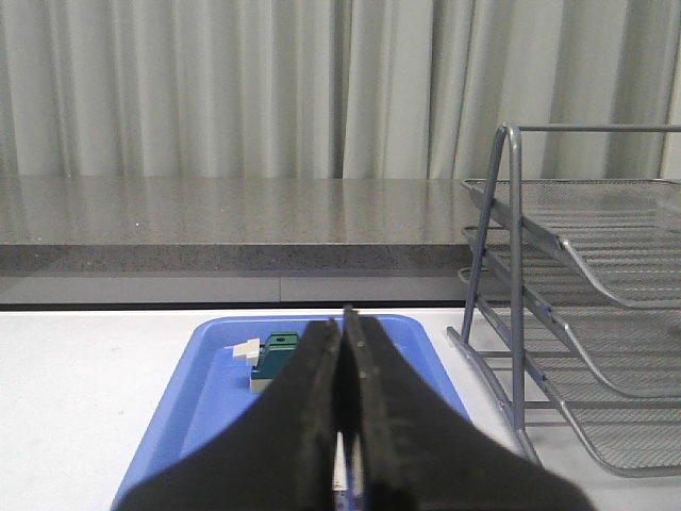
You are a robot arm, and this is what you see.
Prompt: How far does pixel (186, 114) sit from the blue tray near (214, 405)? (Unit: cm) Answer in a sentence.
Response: Pixel (186, 114) lies at a distance from the blue tray near (214, 405) of about 88.8 cm.

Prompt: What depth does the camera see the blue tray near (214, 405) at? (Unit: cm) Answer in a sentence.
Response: The z-distance from the camera to the blue tray near (214, 405) is 50.2 cm.

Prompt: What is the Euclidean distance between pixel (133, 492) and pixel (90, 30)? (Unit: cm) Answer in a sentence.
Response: Taking depth into account, pixel (133, 492) and pixel (90, 30) are 130.7 cm apart.

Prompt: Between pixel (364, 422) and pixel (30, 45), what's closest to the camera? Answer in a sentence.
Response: The nearer to the camera, of pixel (364, 422) and pixel (30, 45), is pixel (364, 422).

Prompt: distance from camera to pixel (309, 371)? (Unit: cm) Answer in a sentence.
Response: From where the picture was taken, pixel (309, 371) is about 9.5 cm away.

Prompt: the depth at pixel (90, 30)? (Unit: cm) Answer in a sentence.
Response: In camera coordinates, pixel (90, 30) has a depth of 115.8 cm.

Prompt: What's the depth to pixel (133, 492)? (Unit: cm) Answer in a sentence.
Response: The image puts pixel (133, 492) at a depth of 6.0 cm.

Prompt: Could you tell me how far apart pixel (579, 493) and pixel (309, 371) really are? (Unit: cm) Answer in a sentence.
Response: The 3D distance between pixel (579, 493) and pixel (309, 371) comes to 4.9 cm.

